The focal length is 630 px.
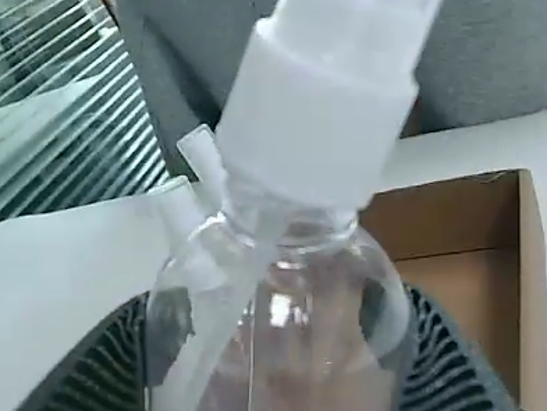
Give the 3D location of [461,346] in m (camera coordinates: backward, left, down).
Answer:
(-0.101, -0.031, 0.023)

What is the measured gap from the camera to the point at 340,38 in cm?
7.3

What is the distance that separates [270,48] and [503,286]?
0.30 m

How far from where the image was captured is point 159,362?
103mm

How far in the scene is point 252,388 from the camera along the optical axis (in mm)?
94

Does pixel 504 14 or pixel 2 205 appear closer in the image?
pixel 504 14

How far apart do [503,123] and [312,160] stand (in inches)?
17.93

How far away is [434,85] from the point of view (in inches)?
18.72

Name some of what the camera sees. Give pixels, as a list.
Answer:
- clear bottle (269, 361)

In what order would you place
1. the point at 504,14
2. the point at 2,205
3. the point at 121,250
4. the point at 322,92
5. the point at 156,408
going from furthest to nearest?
1. the point at 2,205
2. the point at 121,250
3. the point at 504,14
4. the point at 156,408
5. the point at 322,92

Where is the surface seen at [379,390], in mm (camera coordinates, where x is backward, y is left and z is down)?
(-98, -17, 29)

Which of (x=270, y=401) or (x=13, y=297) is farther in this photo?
(x=13, y=297)

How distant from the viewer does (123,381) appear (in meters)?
0.10

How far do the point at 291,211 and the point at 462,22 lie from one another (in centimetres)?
39.2

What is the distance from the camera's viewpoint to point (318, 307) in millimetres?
90

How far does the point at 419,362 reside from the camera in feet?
0.34

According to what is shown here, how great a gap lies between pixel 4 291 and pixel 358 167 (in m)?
0.66

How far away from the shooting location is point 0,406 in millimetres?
485
